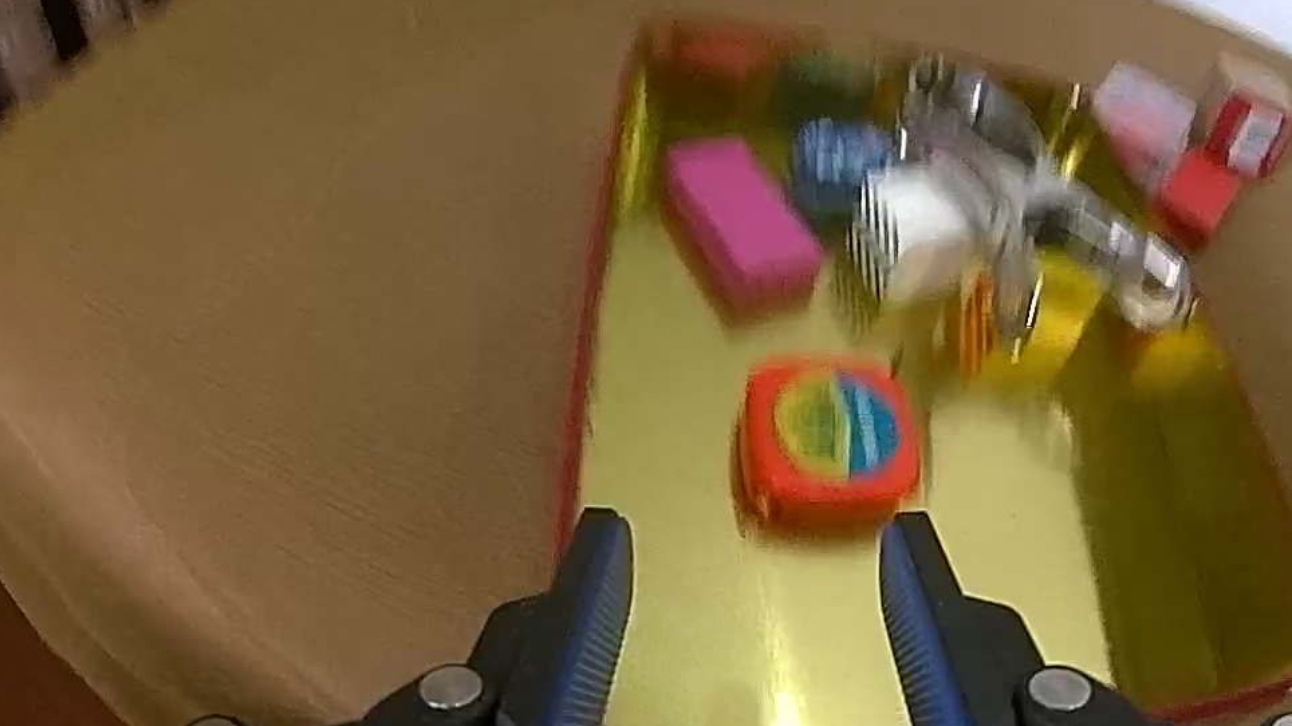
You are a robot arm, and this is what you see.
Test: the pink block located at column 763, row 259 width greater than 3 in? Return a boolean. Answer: false
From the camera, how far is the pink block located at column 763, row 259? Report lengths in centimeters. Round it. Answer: The pink block located at column 763, row 259 is at a depth of 26 cm.
